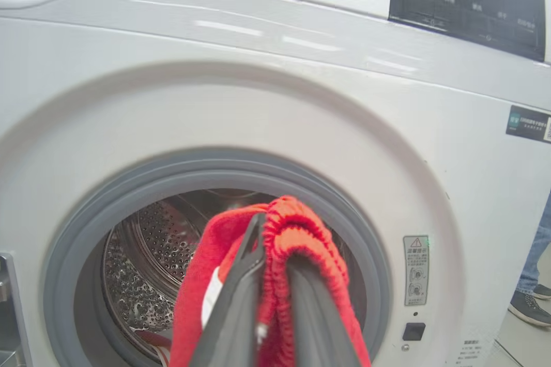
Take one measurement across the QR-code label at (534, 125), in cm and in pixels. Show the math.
Physical span ≈ 2.4 cm
Edges: (531, 139), (538, 111)
Span in pixels = √((538 − 531)² + (139 − 111)²) = 29 px
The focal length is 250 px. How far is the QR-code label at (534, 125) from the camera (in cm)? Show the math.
Distance = focal length × physical span / span in pixels = 250 × 2.4 / 29 = 20.7 cm
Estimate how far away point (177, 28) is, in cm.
16.0
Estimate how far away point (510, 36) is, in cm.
18.9
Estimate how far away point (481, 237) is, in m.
0.215
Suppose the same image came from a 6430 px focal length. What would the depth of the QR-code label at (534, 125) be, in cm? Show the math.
Distance = focal length × physical span / span in pixels = 6430 × 2.4 / 29 = 532.1 cm
